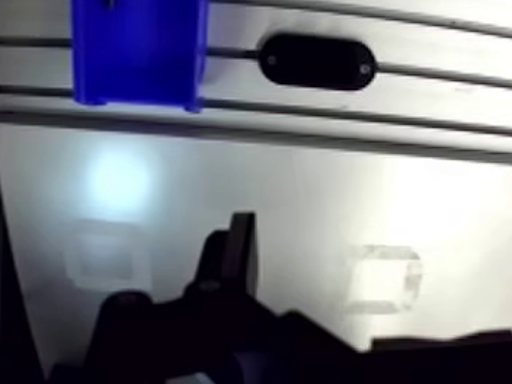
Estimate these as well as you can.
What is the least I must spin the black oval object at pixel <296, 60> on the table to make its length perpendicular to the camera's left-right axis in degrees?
89
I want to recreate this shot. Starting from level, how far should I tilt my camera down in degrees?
61
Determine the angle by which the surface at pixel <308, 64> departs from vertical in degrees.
76
